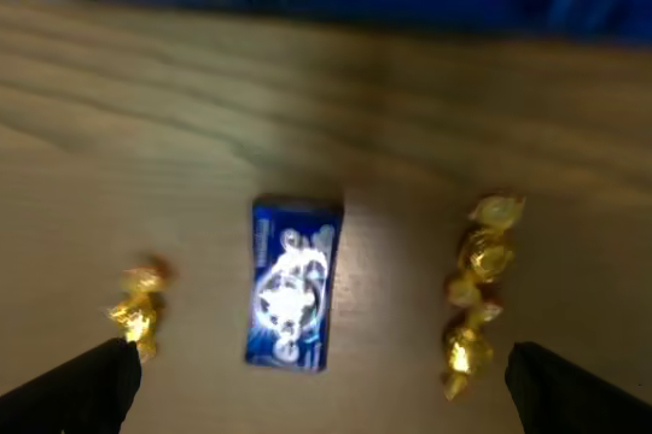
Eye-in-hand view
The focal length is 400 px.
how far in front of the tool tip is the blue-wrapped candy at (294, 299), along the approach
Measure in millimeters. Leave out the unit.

63

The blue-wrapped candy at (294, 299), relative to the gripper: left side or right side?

left

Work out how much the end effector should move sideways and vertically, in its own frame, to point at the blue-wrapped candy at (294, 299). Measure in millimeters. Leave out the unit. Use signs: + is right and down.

-16, 39

